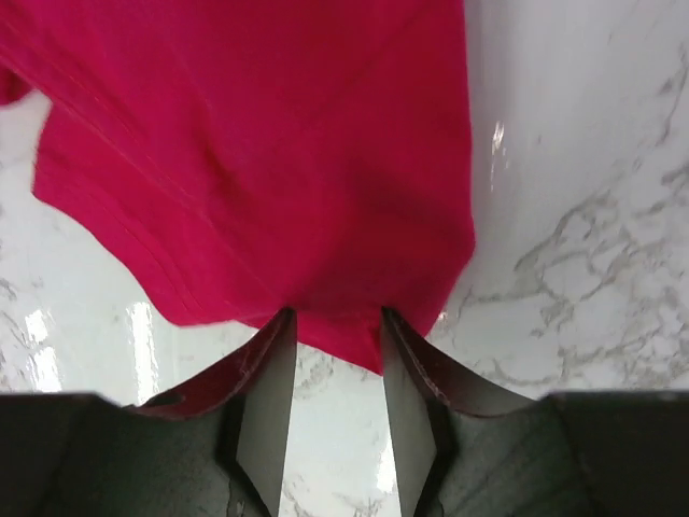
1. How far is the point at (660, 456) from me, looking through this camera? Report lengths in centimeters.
3.1
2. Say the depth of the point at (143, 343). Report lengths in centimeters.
18.4
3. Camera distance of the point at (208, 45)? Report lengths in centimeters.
11.2
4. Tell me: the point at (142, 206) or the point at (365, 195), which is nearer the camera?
point at (365, 195)
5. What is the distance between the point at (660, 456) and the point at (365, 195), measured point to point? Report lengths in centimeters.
10.2
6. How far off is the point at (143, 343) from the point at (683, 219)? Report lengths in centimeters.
20.3
